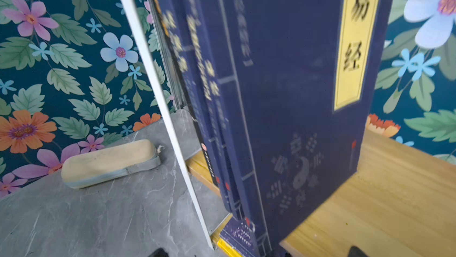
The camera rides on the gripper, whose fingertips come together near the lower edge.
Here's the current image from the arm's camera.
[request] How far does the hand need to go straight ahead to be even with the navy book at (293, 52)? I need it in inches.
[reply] 1.9 inches from the fingertips.
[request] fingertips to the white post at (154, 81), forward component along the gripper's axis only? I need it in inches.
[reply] 3.1 inches forward.
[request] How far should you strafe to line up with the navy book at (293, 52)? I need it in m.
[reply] Best guess: 0.022 meters to the right.
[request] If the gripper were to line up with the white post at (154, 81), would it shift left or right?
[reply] I'd say left.
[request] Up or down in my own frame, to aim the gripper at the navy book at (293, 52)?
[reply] In the gripper's frame, the vertical direction toward the navy book at (293, 52) is up.
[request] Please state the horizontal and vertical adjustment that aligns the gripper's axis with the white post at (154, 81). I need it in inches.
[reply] The gripper should go 2.8 inches to the left and 2.8 inches up.
